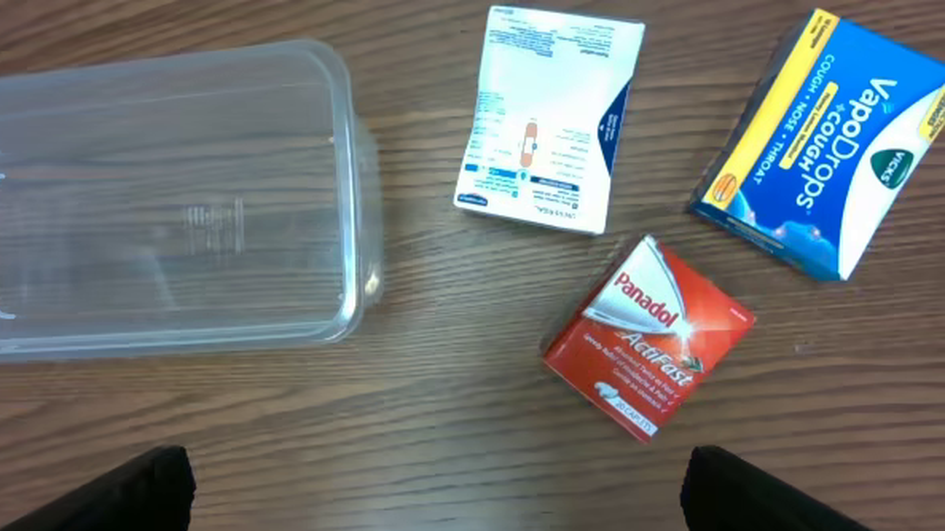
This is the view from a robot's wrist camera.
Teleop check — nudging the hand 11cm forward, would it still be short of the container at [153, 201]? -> yes
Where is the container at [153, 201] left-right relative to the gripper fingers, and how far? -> Best guess: 18.5cm left.
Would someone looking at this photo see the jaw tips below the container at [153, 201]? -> Yes.
